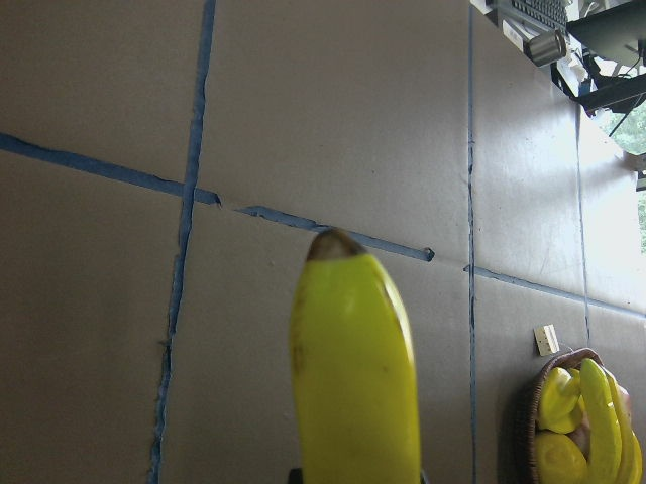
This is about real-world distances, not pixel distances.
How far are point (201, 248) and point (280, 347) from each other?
0.344 feet

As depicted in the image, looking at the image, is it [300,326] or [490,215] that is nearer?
[300,326]

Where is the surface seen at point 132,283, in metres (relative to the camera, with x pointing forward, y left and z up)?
(0.310, 0.126, -0.026)

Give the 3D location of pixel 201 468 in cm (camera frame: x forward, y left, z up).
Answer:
(32.7, 8.5, -15.6)

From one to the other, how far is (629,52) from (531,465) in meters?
0.882

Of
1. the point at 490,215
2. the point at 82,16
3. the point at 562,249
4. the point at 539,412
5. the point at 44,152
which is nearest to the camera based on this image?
the point at 44,152

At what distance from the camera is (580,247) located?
873mm

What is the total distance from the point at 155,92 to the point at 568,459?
60.3 centimetres

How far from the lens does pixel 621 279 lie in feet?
3.328

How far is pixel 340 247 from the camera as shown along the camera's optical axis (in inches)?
5.61

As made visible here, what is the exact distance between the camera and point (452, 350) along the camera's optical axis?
0.551m

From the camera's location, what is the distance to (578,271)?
0.850 m

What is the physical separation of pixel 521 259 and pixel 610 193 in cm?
50.1

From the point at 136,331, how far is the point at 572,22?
3.121 ft

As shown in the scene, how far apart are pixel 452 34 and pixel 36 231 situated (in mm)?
573

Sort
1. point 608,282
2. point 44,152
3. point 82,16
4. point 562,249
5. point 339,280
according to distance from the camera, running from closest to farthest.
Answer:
1. point 339,280
2. point 44,152
3. point 82,16
4. point 562,249
5. point 608,282

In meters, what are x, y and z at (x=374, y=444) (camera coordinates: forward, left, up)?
(0.130, -0.014, -0.055)

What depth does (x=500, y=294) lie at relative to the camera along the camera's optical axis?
0.643 meters

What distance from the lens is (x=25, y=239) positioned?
27.1 centimetres

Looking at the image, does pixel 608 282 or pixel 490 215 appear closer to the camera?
pixel 490 215

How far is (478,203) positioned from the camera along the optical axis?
633mm

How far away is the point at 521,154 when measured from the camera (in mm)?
742

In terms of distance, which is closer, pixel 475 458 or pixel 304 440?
pixel 304 440
